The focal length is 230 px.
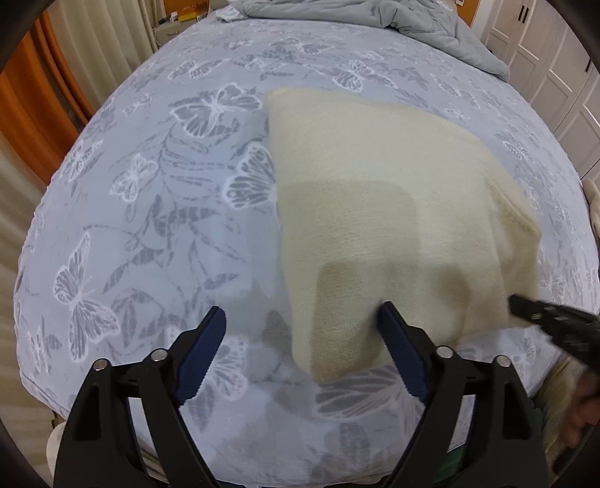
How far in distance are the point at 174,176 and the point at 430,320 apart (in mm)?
260

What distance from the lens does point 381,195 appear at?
11.6 cm

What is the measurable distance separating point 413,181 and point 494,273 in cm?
9.2

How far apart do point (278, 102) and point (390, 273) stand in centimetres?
18.0

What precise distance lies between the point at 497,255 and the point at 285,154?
171 millimetres

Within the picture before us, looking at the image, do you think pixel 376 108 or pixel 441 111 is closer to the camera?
pixel 376 108

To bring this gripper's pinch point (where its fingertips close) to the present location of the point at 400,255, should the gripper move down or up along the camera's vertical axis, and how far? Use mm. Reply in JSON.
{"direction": "up", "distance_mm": 29}

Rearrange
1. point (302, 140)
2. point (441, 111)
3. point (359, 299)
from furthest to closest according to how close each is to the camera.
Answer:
point (441, 111)
point (302, 140)
point (359, 299)

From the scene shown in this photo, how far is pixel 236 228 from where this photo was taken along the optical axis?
0.192m

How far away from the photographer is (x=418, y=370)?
0.208 ft

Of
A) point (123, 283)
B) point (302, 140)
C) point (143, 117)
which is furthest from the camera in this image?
point (143, 117)

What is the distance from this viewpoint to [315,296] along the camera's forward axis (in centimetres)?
10.7

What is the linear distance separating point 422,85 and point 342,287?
0.490 meters

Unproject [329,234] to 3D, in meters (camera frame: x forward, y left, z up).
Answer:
(0.111, -0.014, 0.005)

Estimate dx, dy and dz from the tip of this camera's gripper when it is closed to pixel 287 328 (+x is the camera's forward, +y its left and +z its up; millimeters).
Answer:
(32, 8, -27)

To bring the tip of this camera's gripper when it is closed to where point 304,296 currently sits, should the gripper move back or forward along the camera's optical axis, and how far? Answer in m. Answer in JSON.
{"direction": "back", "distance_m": 0.020}

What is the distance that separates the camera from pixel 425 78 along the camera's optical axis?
0.369 meters

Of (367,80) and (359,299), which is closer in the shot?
(359,299)

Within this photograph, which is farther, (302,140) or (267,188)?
(267,188)

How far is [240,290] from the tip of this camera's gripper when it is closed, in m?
0.061

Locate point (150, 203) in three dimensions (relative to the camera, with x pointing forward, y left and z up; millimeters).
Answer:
(198, 152, 41)

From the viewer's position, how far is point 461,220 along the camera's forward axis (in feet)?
0.397

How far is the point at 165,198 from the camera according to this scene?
0.661 ft

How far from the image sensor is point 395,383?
0.145 m

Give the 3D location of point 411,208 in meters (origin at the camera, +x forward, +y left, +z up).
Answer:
(0.117, -0.062, 0.020)

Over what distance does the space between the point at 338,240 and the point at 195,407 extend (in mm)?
162

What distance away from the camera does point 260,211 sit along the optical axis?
0.654 feet
